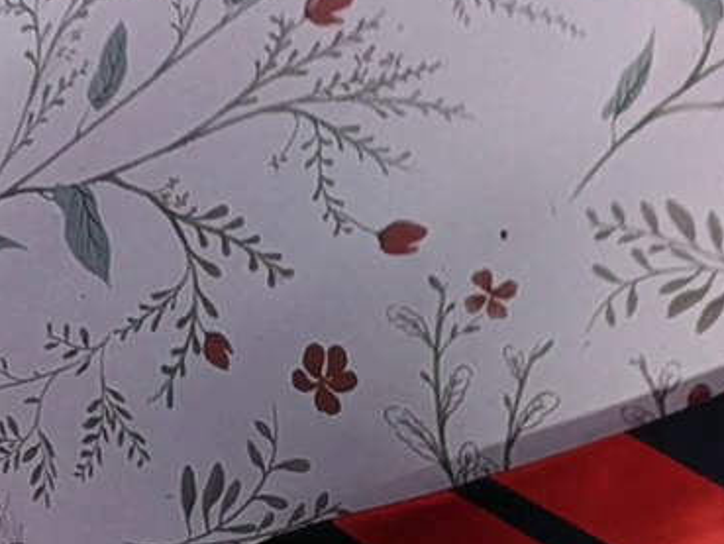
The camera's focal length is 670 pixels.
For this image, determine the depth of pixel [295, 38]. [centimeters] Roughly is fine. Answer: Approximately 18 cm
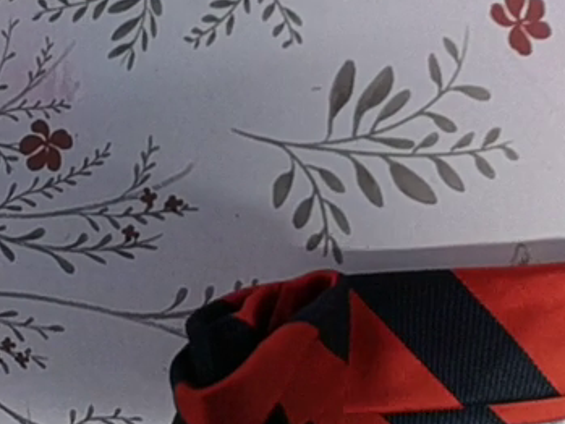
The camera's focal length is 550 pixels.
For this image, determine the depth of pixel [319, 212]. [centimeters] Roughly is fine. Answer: Approximately 13 cm
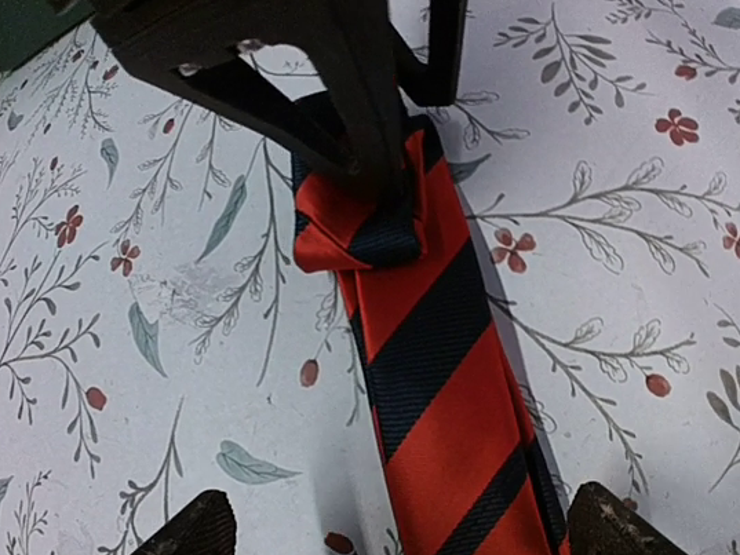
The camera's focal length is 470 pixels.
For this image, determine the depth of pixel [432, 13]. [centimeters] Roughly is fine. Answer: Approximately 12 cm
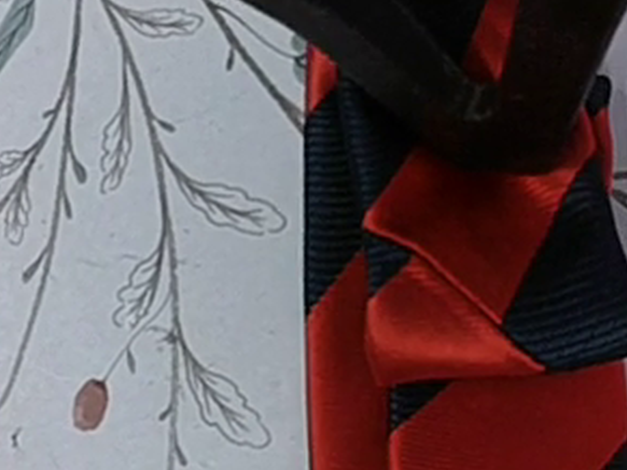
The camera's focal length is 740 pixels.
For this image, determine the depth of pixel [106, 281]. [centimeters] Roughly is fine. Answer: Approximately 11 cm
